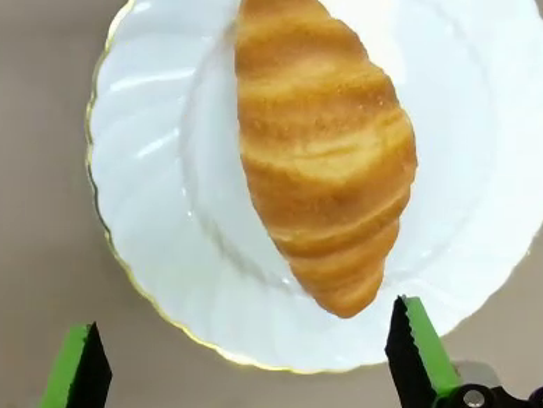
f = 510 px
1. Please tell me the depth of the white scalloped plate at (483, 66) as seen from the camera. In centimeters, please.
20.2 centimeters
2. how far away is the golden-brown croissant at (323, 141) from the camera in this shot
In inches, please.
6.8 inches
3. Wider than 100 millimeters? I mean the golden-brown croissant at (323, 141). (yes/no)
no
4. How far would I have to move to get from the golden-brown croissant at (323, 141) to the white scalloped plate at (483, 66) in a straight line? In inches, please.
3.9 inches
